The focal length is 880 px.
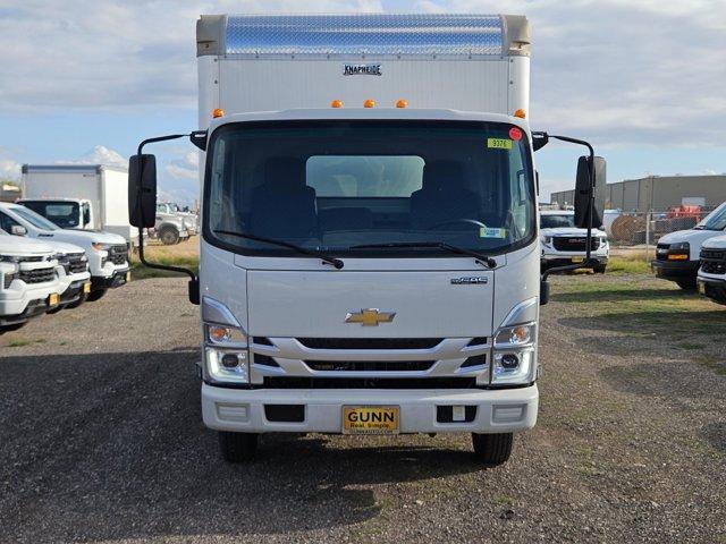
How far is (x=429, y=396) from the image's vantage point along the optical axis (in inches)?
208

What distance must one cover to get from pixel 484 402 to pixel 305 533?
130 cm

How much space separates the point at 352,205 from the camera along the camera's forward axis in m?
5.70

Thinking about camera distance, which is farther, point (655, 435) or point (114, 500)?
point (655, 435)

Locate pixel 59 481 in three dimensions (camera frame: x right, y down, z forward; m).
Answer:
(-2.01, 1.39, 5.82)

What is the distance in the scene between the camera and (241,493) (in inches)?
221

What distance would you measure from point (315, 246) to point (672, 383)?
5.20m

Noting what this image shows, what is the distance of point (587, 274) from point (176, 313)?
12470mm

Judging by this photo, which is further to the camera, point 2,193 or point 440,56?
point 2,193

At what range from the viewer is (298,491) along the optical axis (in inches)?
223

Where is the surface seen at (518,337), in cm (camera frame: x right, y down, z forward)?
(96, 40, 538)

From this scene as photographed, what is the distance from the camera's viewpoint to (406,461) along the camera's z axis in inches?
247

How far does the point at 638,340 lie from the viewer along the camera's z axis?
1202 cm

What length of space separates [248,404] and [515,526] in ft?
5.63

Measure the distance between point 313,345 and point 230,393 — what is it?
587 mm

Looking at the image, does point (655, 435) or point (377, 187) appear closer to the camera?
point (377, 187)

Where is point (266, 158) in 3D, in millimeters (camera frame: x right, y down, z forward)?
(-621, -730, 5609)

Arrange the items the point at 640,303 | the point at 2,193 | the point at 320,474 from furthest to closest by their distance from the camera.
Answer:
the point at 2,193 → the point at 640,303 → the point at 320,474

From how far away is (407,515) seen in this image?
17.2ft

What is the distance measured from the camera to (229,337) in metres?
5.34

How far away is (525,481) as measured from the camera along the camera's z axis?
230 inches

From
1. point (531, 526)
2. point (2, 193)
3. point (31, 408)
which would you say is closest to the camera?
point (531, 526)

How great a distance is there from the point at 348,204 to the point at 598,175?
5.45 ft
